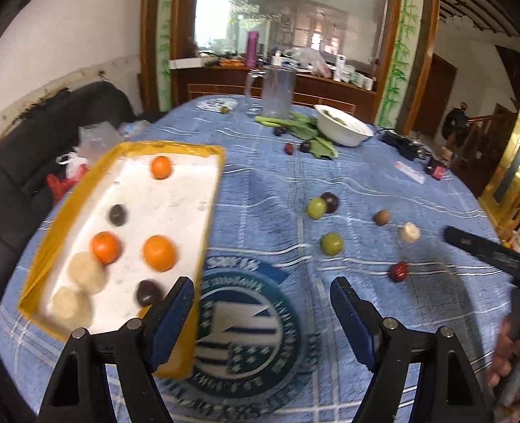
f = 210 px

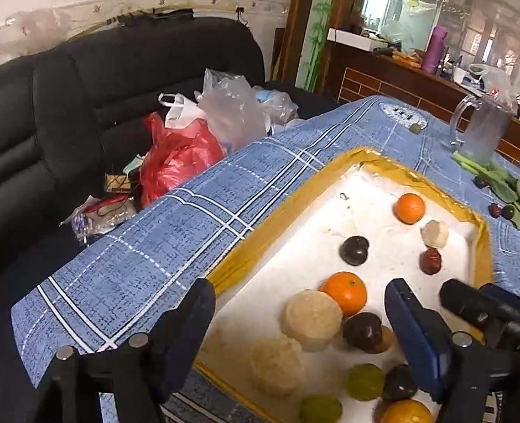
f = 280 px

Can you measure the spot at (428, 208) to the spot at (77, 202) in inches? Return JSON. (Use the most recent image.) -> {"answer_in": 31.6}
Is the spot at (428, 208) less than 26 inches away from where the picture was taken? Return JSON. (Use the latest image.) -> {"answer": true}
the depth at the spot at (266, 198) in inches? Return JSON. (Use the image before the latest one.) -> {"answer_in": 10.4}
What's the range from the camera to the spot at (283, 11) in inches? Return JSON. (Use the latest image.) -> {"answer_in": 55.8}
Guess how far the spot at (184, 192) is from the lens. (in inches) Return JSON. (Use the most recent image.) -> {"answer_in": 10.8}
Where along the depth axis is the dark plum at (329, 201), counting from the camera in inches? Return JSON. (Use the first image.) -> {"answer_in": 10.5}
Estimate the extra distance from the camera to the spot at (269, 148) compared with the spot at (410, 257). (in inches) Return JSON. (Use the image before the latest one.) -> {"answer_in": 6.5}
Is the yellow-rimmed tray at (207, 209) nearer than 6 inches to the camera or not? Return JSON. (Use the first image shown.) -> {"answer": false}
